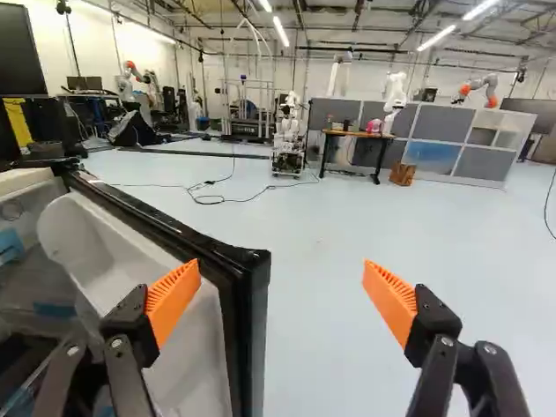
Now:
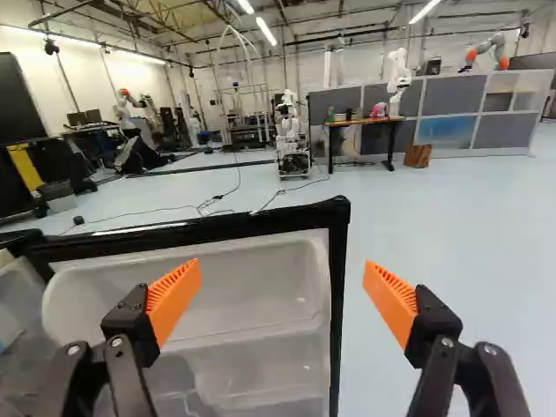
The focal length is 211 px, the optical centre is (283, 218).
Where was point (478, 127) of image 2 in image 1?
[460, 157]
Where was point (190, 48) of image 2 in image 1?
[203, 32]
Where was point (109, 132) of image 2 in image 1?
[108, 102]
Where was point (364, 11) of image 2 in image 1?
[377, 29]
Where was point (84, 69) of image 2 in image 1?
[92, 34]
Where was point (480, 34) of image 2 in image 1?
[480, 72]
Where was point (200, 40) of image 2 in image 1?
[214, 27]
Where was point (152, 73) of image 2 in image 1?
[161, 51]
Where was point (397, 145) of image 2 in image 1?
[386, 162]
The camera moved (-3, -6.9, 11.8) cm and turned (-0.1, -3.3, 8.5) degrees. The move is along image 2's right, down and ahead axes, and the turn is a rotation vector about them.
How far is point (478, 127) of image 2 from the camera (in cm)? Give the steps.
Same point in image 1: (460, 157)
Lens distortion: small
With the camera's turn undone = (460, 157) rotated by (0.1, 3.3, -8.5) degrees = (470, 126)
Shift in x = 470 − 478 = -8 px, too small to triangulate
Depth by eye ≈ 322.0 cm
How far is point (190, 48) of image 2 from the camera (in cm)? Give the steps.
Same point in image 1: (203, 32)
Lens distortion: small
With the camera's turn undone = (203, 32) rotated by (0.1, 3.3, -8.5) degrees = (191, 48)
Shift in x = 191 − 190 = 1 px, too small to triangulate
Depth by eye ≈ 700.2 cm
